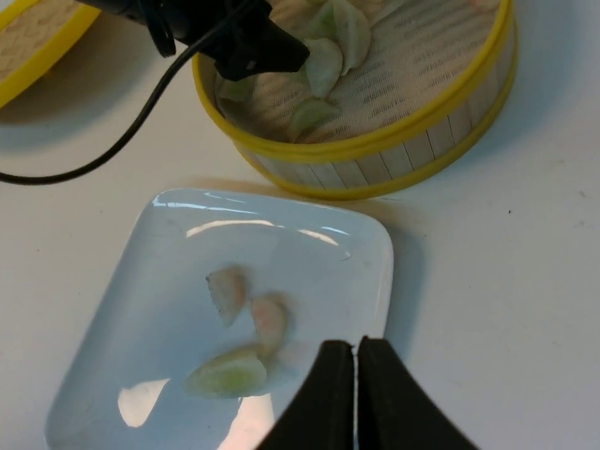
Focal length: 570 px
Q: Give me the range from the camera to the basket at x=361, y=147.
A: 38.6 cm
Q: Is pixel x=37, y=148 nearer to the camera than pixel x=269, y=297, or the other way round?
A: Pixel x=269, y=297
Q: The green dumpling at x=230, y=375 — depth?
A: 40.2 cm
Q: How far does the camera sit from pixel x=208, y=181?
A: 51.3 cm
Q: Give the depth of pixel x=535, y=65 relative to the camera.
A: 44.1 cm
